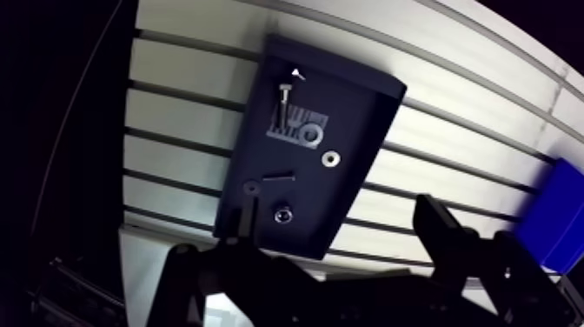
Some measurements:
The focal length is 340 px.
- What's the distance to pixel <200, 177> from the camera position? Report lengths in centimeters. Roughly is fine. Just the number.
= 34
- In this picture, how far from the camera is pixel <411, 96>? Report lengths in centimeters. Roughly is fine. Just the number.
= 30
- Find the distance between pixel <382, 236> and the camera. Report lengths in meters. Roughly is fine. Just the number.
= 0.39
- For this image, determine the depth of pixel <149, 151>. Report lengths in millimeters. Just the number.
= 325
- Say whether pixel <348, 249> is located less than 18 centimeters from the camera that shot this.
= no
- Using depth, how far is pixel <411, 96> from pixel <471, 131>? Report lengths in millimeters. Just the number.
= 90
